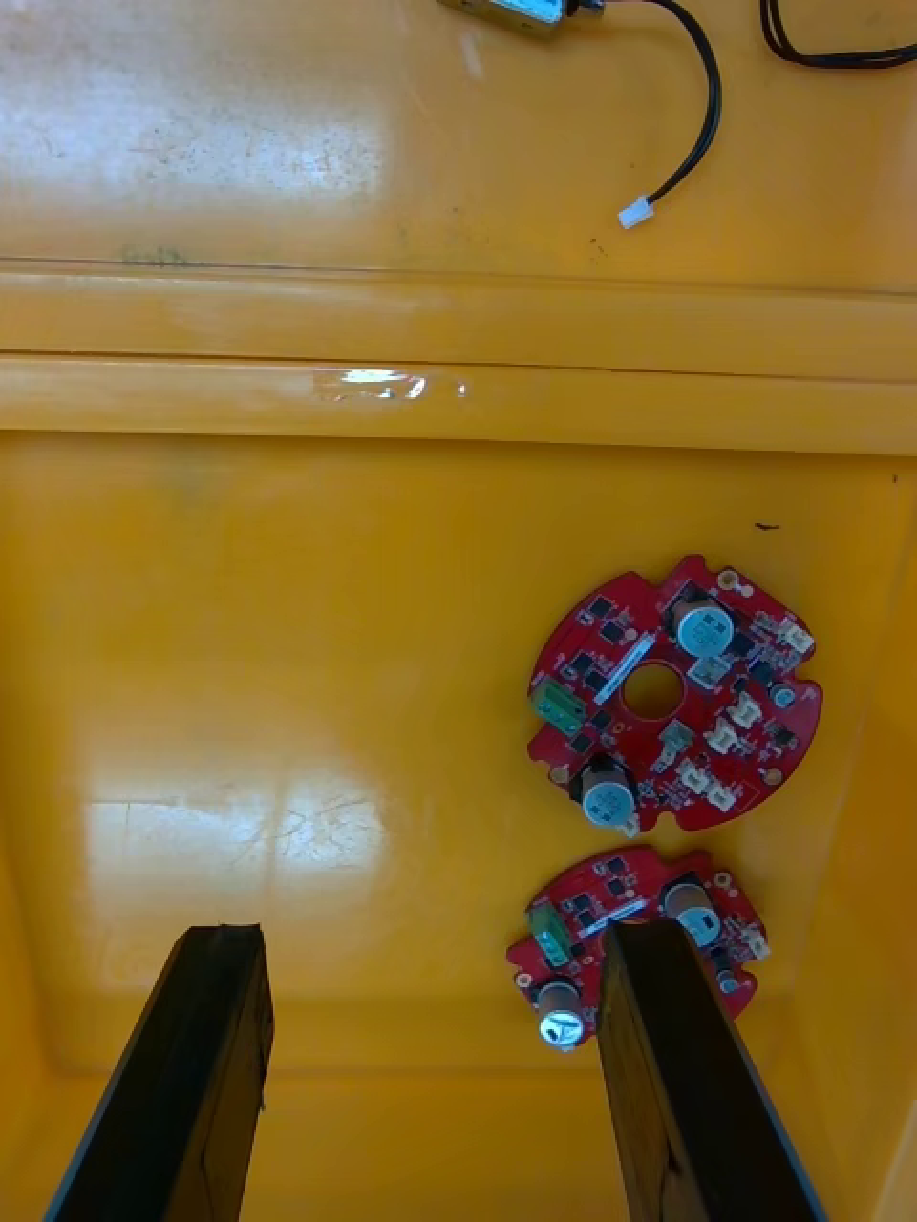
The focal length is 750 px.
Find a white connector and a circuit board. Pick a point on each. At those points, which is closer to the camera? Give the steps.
White connector: at (640, 210), depth ≈ 19.6 cm
Circuit board: at (744, 718), depth ≈ 24.0 cm
Depths: 19.6 < 24.0
Closer: white connector
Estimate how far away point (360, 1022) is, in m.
0.301
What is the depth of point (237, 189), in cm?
19.7
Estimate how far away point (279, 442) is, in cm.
21.9
